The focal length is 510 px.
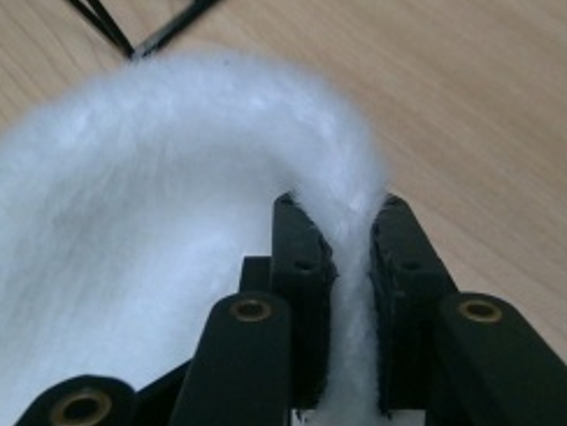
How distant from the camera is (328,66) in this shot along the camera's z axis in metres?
0.17

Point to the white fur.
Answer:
(152, 222)

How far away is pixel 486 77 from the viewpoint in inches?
6.29

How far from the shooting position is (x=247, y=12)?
177 millimetres

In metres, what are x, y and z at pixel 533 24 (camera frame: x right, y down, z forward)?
(0.084, -0.063, 0.164)

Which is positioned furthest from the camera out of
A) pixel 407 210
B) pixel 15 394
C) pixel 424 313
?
pixel 15 394

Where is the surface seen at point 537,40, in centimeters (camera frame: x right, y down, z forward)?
(8.4, -5.7, 16.2)

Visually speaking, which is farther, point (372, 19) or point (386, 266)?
point (372, 19)

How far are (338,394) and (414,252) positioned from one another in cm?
2.8

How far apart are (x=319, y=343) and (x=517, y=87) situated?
118 mm

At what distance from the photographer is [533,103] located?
15.5 cm

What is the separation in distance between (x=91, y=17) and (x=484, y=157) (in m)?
0.14

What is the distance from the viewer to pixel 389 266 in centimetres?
8.0

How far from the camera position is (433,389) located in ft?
0.25

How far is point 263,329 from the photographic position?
67 millimetres

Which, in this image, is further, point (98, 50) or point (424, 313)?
point (98, 50)

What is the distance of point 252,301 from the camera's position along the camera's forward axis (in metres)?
0.07

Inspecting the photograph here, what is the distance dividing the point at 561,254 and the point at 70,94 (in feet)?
0.54
